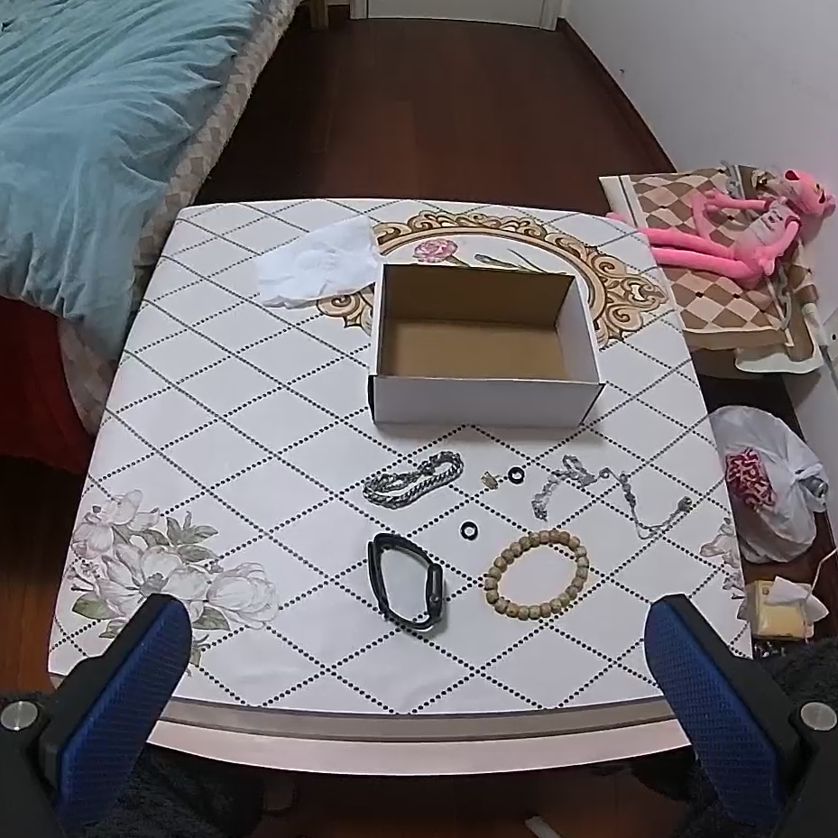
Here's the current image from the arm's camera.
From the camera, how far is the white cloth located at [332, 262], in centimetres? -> 53.8 cm
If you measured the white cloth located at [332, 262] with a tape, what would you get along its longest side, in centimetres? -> 12.5 cm
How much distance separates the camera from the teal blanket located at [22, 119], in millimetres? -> 425 mm
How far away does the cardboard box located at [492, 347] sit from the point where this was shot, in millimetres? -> 502 mm
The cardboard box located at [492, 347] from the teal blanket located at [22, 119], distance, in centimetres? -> 58.2 cm
